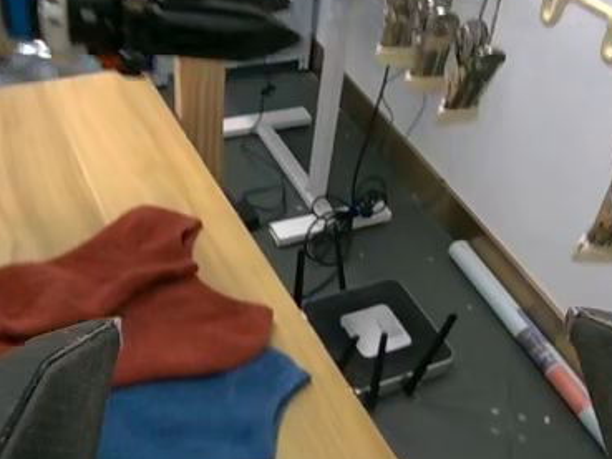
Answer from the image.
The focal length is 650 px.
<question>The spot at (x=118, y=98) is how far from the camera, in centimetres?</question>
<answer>Roughly 68.2cm from the viewpoint.</answer>
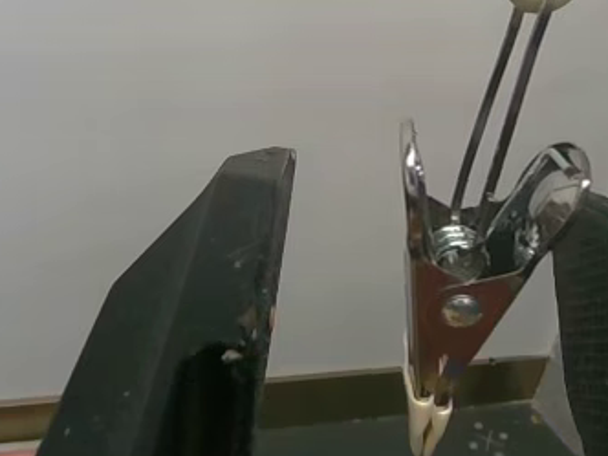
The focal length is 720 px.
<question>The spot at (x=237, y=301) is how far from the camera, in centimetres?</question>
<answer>Roughly 6.9cm from the viewpoint.</answer>
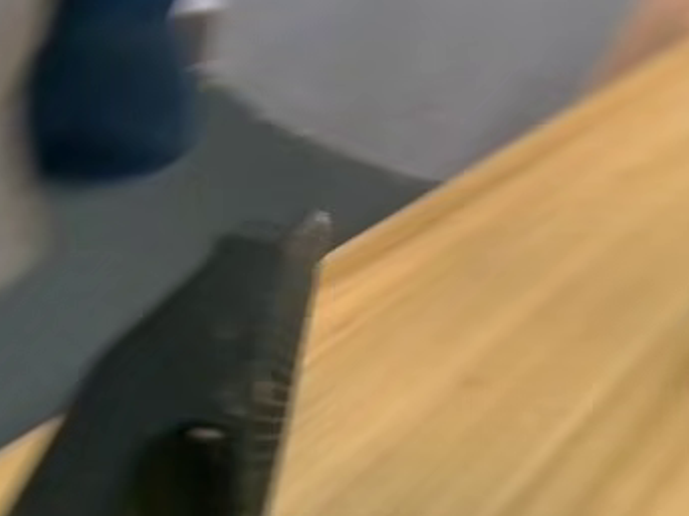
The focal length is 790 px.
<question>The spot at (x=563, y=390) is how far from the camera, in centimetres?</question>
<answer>Roughly 27.4cm from the viewpoint.</answer>
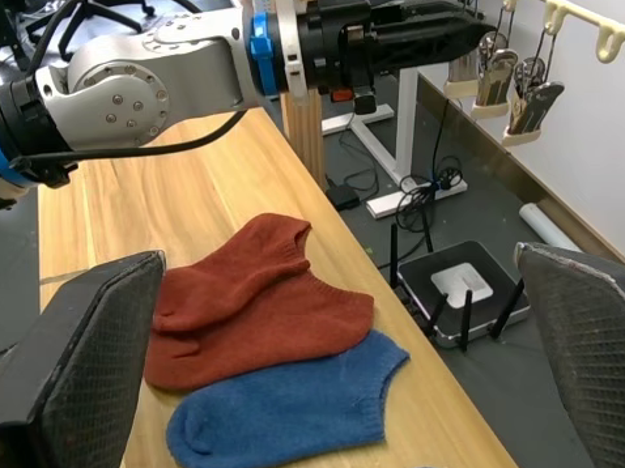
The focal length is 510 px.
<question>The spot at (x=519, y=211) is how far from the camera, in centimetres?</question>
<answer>Roughly 141.9cm from the viewpoint.</answer>
